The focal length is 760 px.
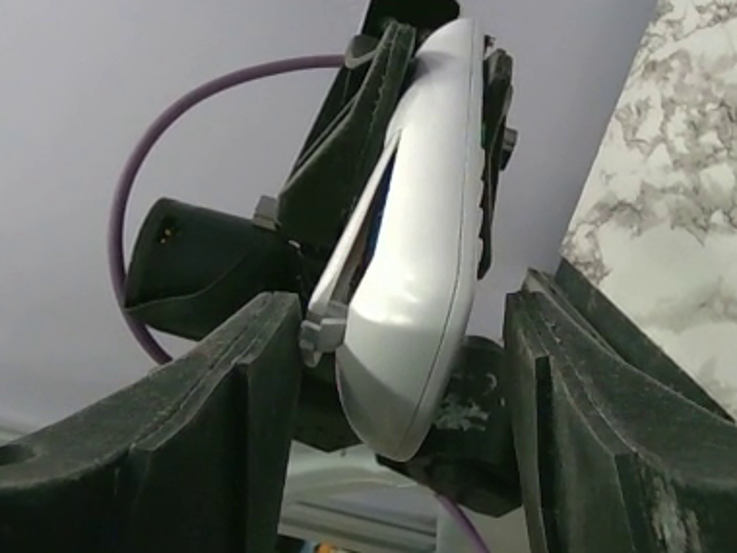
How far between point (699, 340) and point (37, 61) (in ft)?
1.89

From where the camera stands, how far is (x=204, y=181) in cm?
70.2

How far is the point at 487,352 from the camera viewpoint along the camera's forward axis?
1.430 ft

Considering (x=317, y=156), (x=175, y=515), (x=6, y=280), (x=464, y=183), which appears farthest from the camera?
(x=6, y=280)

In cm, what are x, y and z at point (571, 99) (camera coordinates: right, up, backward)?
(19.0, 16.5, -69.0)

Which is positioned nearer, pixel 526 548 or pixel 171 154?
pixel 526 548

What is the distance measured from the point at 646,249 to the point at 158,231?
34.5 cm

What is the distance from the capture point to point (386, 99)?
20.0 centimetres

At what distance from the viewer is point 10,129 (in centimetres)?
68.0

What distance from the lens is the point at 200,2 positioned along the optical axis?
2.152 feet

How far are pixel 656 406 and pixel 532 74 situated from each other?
64.2 cm

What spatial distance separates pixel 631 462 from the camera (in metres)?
0.07

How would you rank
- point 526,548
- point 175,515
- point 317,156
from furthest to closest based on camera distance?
point 526,548 → point 317,156 → point 175,515

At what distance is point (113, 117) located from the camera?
2.234ft

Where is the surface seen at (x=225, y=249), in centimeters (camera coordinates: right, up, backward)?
(-6.0, 1.2, -33.3)

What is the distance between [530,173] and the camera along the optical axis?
714mm

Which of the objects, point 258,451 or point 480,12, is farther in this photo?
point 480,12

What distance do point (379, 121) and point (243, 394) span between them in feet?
0.38

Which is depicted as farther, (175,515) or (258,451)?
(258,451)

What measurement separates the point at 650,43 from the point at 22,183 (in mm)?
561

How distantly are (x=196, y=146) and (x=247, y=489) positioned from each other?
24.23 inches

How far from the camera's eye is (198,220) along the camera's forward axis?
1.103 feet

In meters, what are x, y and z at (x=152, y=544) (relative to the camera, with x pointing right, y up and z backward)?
(-0.020, -0.025, -0.076)
